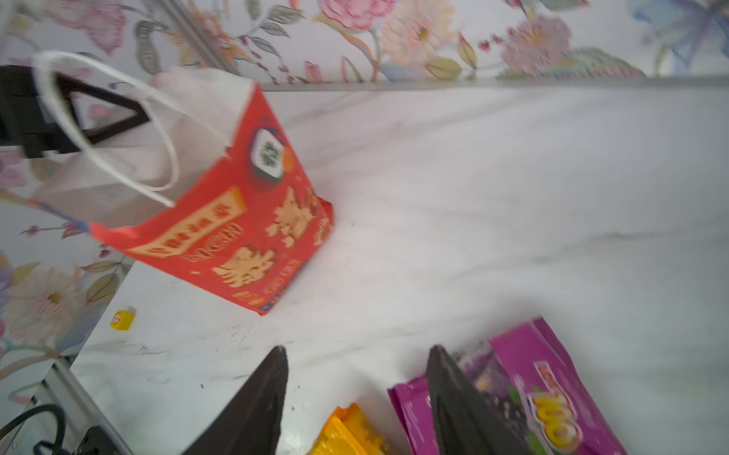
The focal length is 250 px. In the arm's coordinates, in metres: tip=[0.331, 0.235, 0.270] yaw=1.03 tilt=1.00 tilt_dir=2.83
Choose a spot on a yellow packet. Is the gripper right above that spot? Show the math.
Yellow packet: pixel (347, 436)
Going straight down, the gripper lands at: (428, 366)
Error right in the picture ≈ -0.079 m
Error up in the picture ≈ -0.058 m
Picture right, in the arm's axes = (cos(yaw), sin(yaw)) = (cos(1.03), sin(1.03)) = (0.515, 0.857)
Picture up, in the arm's axes = (-sin(yaw), cos(yaw)) = (-0.857, 0.515)
Move = error right * picture right + error up * picture up = -0.079 * (0.515, 0.857) + (-0.058) * (-0.857, 0.515) = (0.009, -0.098) m
Target = tip + move = (0.331, 0.235) + (0.009, -0.098) = (0.340, 0.137) m
Length of the move = sqrt(0.009^2 + (-0.098)^2) = 0.098 m
Lined up (within 0.02 m)? 0.098 >= 0.02, so no
